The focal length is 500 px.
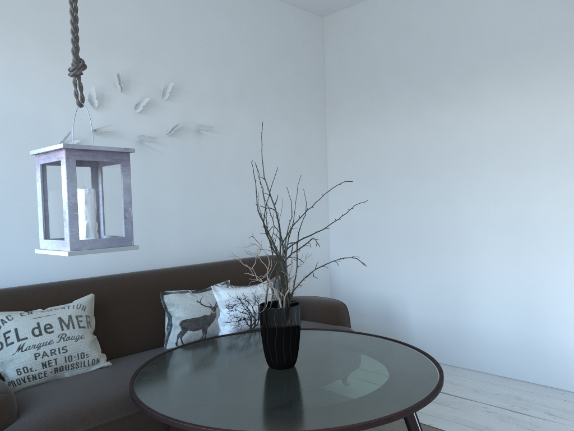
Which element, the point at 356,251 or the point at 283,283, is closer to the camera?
the point at 283,283

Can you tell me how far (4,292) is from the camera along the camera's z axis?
2.35 meters

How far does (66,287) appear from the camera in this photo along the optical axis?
2.54 metres

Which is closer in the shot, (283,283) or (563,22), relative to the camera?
(283,283)

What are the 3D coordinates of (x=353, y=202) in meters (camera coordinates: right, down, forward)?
(0.56, -0.18, 4.15)

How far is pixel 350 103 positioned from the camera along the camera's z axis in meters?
4.13

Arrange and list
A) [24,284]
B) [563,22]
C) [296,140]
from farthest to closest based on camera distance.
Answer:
[296,140] → [563,22] → [24,284]

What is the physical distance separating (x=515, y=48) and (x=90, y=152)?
2824 millimetres

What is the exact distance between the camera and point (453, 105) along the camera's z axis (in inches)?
138

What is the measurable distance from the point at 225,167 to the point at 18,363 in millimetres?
1872

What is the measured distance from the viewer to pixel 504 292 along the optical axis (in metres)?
3.31

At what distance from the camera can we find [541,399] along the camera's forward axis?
295 centimetres

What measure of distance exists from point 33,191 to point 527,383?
3188 millimetres

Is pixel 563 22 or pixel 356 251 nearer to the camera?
pixel 563 22

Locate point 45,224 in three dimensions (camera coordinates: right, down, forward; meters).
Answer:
(-0.74, 0.00, 1.53)

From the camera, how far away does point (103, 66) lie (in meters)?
2.91

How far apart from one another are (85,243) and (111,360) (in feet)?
4.40

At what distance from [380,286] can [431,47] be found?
6.05 feet

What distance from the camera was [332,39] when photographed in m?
4.23

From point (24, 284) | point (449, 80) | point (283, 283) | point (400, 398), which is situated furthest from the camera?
point (449, 80)

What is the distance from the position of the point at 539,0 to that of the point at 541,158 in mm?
970

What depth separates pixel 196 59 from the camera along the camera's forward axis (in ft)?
11.0

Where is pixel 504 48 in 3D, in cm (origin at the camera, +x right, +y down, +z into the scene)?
(141, -114, 323)
